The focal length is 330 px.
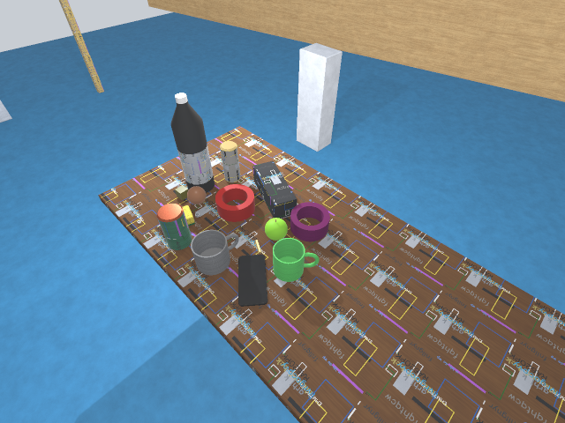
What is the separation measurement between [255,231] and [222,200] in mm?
144

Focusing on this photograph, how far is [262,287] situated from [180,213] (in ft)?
0.906

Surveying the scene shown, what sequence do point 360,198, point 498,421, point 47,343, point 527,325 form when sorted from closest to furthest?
point 498,421 → point 527,325 → point 360,198 → point 47,343

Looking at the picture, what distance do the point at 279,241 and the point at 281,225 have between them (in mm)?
78

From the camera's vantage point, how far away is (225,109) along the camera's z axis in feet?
9.243

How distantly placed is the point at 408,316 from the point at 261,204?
51.4 centimetres

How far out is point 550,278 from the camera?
5.360ft

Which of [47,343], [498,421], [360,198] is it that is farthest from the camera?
[47,343]

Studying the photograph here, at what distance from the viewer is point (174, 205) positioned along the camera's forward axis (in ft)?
2.745

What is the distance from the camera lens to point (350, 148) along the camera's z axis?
2.416 meters

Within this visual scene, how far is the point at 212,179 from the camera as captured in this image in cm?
104.8

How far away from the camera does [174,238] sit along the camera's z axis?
848mm

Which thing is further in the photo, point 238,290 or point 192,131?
point 192,131

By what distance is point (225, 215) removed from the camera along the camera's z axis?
3.120ft

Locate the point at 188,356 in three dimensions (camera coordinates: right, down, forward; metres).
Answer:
(-0.392, 0.606, 1.361)

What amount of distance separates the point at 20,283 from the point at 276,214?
1.470m

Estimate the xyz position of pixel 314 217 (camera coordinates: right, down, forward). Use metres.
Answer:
(0.096, 0.017, 0.969)

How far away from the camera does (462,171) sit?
2.230 metres

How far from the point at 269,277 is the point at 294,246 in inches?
3.96

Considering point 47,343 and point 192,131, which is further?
point 47,343

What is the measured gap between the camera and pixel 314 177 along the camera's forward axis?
110.8 cm

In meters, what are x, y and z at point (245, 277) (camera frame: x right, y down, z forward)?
(-0.092, 0.165, 0.820)

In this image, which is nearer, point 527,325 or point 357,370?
point 357,370
